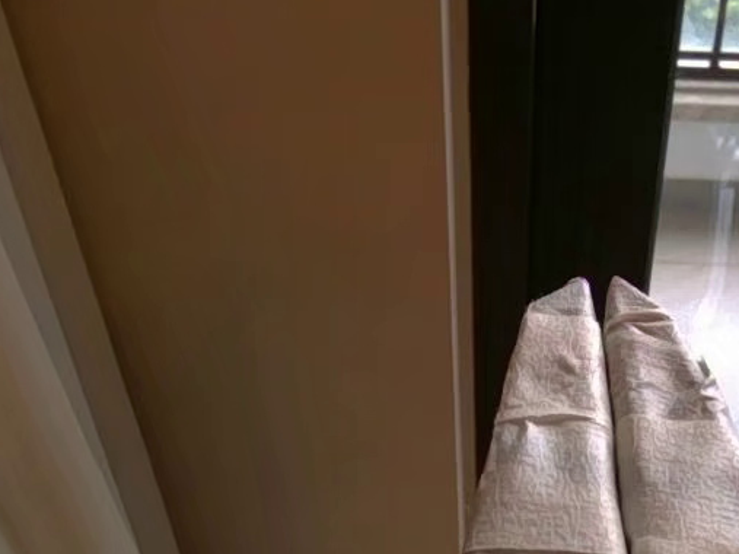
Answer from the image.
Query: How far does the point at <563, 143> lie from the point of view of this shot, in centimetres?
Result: Roughly 59.2 cm from the viewpoint.
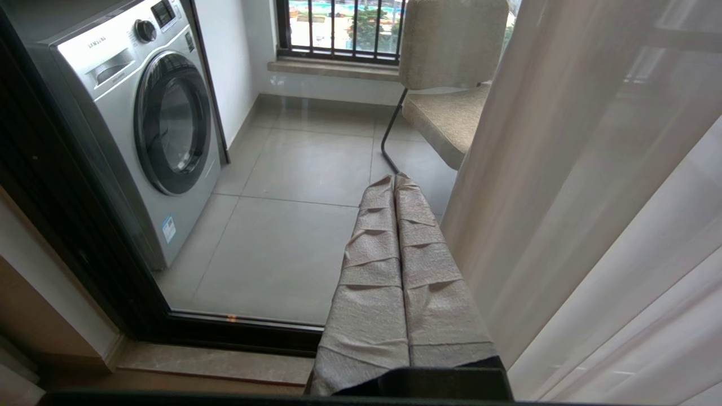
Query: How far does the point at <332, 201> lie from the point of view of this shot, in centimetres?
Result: Roughly 166.0 cm from the viewpoint.
